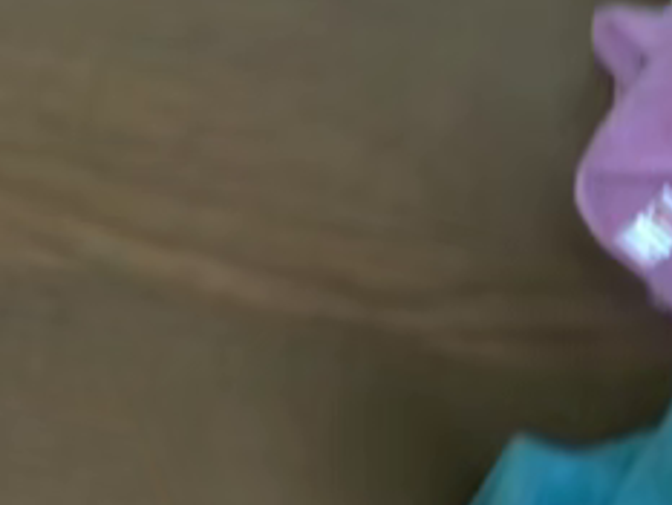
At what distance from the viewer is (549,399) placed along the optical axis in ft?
1.300

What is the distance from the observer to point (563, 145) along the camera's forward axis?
0.474 metres

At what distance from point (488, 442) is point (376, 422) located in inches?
1.80

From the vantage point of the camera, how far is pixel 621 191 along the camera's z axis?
423 millimetres

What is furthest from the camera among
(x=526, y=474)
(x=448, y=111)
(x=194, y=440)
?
(x=448, y=111)

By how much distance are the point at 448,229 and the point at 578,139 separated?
0.097m

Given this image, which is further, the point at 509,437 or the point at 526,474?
the point at 509,437

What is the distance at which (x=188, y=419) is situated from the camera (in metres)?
0.362

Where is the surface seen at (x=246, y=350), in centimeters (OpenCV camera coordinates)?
(-3.6, 3.9, 38.2)

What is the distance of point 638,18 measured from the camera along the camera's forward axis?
477mm

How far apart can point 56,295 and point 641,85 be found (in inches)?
10.92

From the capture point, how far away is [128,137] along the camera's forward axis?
42.6cm

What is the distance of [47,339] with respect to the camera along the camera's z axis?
0.368 meters

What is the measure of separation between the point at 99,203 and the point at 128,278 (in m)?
0.039

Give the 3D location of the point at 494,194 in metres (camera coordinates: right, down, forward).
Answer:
(0.075, -0.028, 0.448)

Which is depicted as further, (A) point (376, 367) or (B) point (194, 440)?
(A) point (376, 367)

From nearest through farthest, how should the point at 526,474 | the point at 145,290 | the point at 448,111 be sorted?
the point at 526,474 → the point at 145,290 → the point at 448,111

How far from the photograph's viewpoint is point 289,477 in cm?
35.8

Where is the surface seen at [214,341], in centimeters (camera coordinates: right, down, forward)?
(-4.9, 3.6, 38.1)

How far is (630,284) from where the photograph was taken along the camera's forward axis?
0.436 metres

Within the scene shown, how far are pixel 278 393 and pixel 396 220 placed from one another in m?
0.103

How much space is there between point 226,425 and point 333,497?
0.159 feet

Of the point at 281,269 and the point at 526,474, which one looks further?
the point at 281,269
